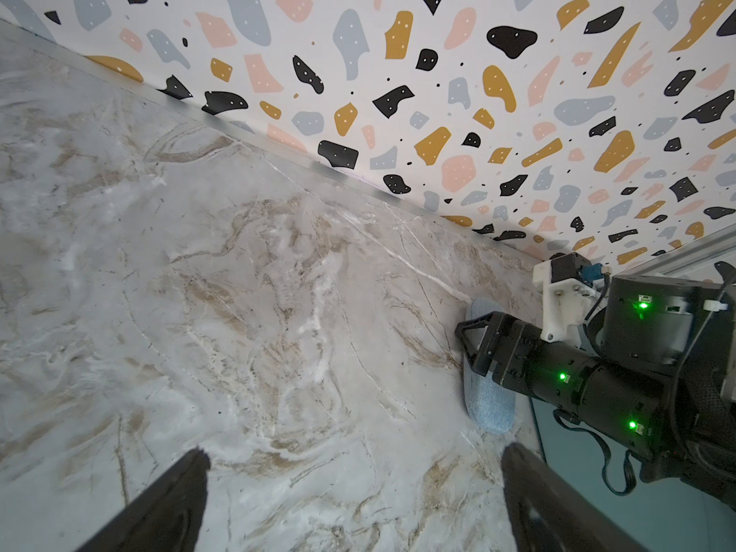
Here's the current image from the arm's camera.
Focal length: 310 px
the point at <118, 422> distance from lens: 20.1 centimeters
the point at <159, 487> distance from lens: 7.2 centimeters
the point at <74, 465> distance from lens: 18.2 centimeters
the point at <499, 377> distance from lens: 31.6 centimeters
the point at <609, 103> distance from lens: 38.8 centimeters
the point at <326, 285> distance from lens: 33.5 centimeters
